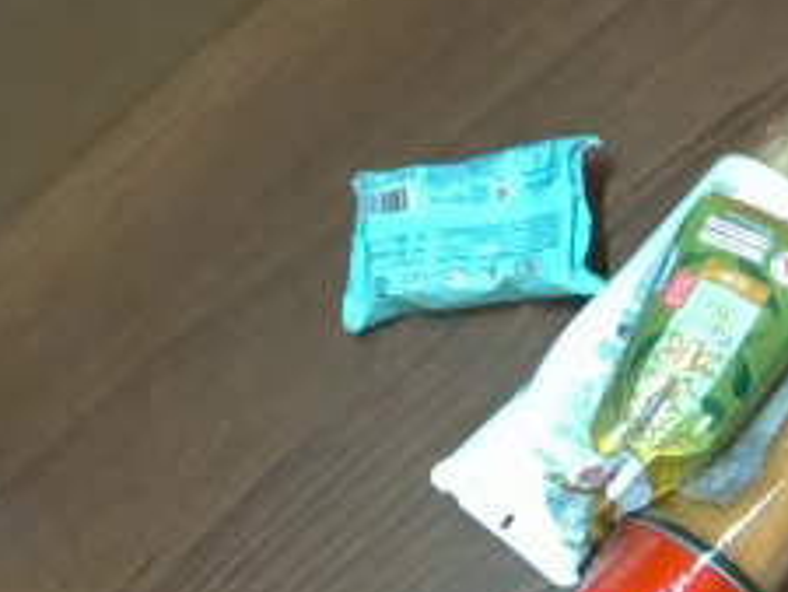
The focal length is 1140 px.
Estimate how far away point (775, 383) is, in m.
0.421
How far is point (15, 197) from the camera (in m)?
0.710
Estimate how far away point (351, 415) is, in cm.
55.7
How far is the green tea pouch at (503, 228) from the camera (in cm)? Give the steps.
Actual size: about 11.9 cm
Edge pixels: (350, 252), (589, 215)
Size in the image = sqrt((589 - 350)^2 + (252 - 215)^2) = 242 px
Depth = focal length * actual size / size in the image = 1140 * 11.9 / 242 = 56.1 cm
